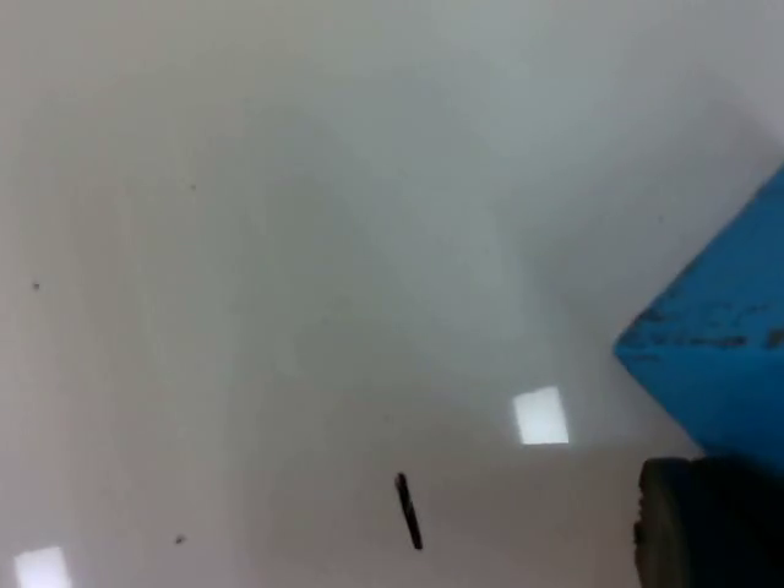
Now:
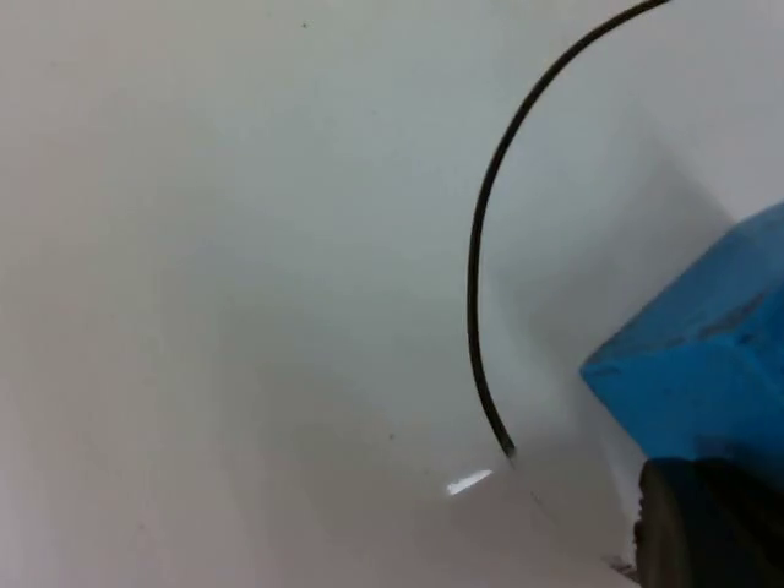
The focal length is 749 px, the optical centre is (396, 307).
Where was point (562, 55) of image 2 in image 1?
out of view
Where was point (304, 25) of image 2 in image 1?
out of view
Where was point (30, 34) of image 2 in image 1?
out of view
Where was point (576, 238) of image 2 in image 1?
out of view
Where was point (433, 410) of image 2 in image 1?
out of view
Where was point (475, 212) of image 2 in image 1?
out of view
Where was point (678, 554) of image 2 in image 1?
on the gripper
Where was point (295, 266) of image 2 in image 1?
out of view
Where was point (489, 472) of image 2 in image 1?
out of view
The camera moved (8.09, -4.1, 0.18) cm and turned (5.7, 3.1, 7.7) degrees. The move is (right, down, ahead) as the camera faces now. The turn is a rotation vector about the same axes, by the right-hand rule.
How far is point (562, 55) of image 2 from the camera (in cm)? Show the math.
In image 1: out of view, so can't triangulate
Estimated depth ≈ 16.5 cm
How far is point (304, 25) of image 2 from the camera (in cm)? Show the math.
In image 1: out of view, so can't triangulate
Estimated depth ≈ 15.9 cm
